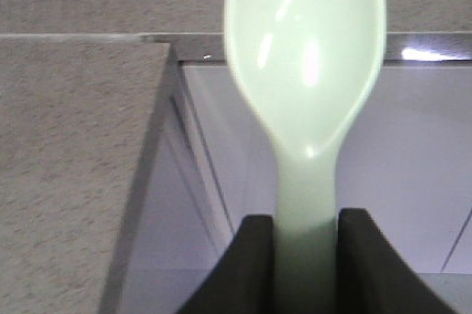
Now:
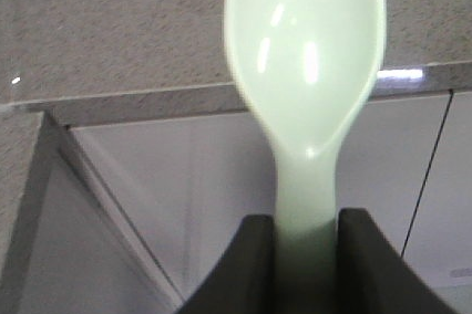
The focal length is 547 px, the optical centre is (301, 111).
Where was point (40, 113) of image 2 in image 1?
[166, 44]
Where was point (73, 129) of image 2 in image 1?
[185, 67]
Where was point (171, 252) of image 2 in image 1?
[242, 203]
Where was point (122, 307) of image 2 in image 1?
[200, 245]
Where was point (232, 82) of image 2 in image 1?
hidden
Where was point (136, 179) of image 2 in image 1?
[229, 123]
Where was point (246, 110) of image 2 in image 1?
hidden
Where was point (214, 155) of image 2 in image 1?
hidden
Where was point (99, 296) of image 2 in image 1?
[186, 228]
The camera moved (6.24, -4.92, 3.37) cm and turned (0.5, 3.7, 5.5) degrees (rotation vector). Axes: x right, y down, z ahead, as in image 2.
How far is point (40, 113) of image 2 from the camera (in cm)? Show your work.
Match in image 1: (166, 44)
Lens distortion: small
Corrected for the turn = (166, 44) rotated by (-0.5, -3.7, -5.5) degrees = (122, 63)
Parallax in x = 122 − 40 = 82 px
Pixels from centre = 122 − 301 = -179 px
Depth = (focal length × move right − pixels from centre × move ahead) / parallax = (547 × 6.24 − (-179) × 3.37) / 82 = (3413.28 − (-603.23)) / 82 = 4016.51 / 82 = 49.0 cm
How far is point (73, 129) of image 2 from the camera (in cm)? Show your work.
Match in image 1: (185, 67)
Lens distortion: small
Corrected for the turn = (185, 67) rotated by (-0.5, -3.7, -5.5) degrees = (144, 84)
Parallax in x = 144 − 73 = 71 px
Pixels from centre = 144 − 301 = -157 px
Depth = (focal length × move right − pixels from centre × move ahead) / parallax = (547 × 6.24 − (-157) × 3.37) / 71 = (3413.28 − (-529.09)) / 71 = 3942.37 / 71 = 55.5 cm
